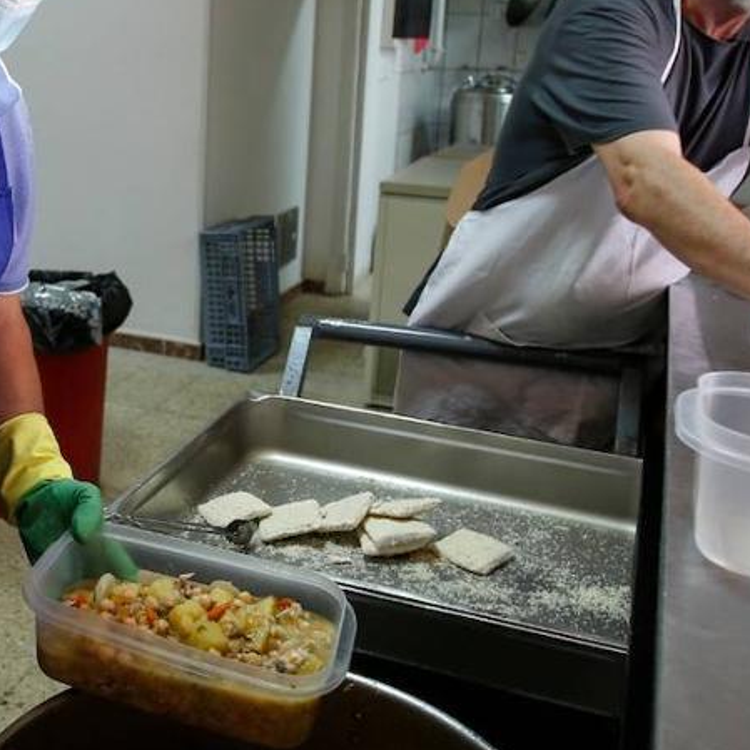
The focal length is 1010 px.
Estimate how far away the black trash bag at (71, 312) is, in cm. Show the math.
Endpoints: (23, 308), (132, 308)
True size ≈ 33.3 cm
Size in pixels = 132 − 23 = 109 px
Distance from the camera = focal length × true size ÷ size in pixels = 1010 × 33.3 ÷ 109 = 308.6 cm
